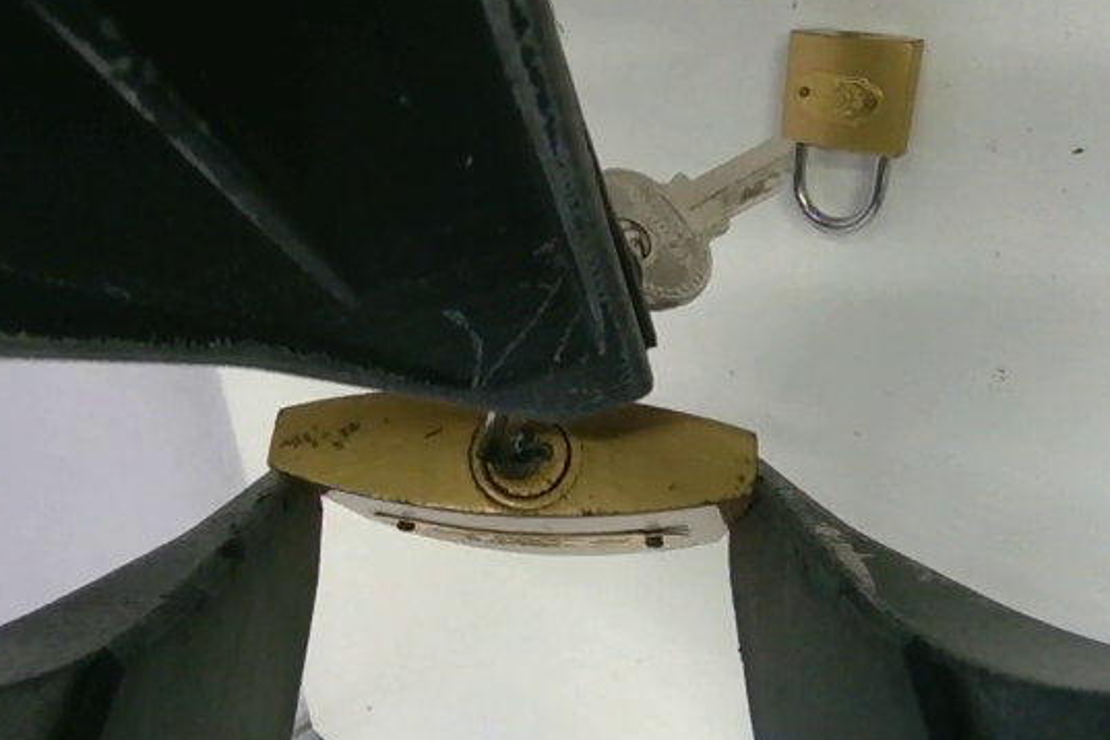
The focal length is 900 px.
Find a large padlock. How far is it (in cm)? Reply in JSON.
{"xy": [641, 455], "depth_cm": 11.8}
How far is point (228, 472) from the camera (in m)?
0.737
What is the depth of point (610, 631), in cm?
43.7
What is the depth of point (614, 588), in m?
0.423
